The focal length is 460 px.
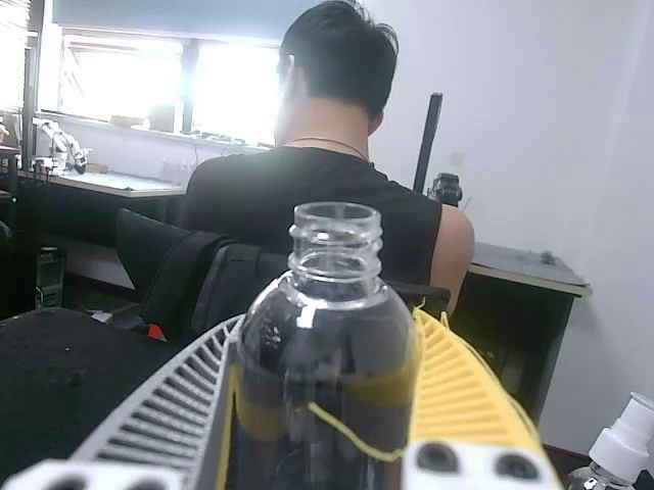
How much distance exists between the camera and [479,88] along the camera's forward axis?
6.747 feet

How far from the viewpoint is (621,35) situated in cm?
182.6

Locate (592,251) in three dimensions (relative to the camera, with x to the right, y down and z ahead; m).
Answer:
(1.082, 0.046, 1.821)

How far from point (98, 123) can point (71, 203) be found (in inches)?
23.29

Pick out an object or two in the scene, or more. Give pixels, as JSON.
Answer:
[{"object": "uncapped bottle", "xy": [334, 307]}]

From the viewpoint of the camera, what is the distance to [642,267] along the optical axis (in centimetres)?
155.0

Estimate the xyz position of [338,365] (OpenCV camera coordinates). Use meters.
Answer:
(0.005, 0.026, 0.097)

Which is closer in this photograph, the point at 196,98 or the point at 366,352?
the point at 366,352

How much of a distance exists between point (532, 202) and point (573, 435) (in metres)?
0.935

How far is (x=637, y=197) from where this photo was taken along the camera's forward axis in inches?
64.64

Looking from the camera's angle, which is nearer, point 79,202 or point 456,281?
point 456,281

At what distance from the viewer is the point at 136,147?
2587 mm

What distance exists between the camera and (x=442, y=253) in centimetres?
63.8

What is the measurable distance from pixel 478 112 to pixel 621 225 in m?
0.747

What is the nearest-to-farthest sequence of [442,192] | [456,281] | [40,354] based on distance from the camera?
[40,354] → [456,281] → [442,192]

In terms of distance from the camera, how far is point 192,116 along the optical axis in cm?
252.6

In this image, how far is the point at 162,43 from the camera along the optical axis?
2.531 m

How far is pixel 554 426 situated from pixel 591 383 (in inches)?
9.68
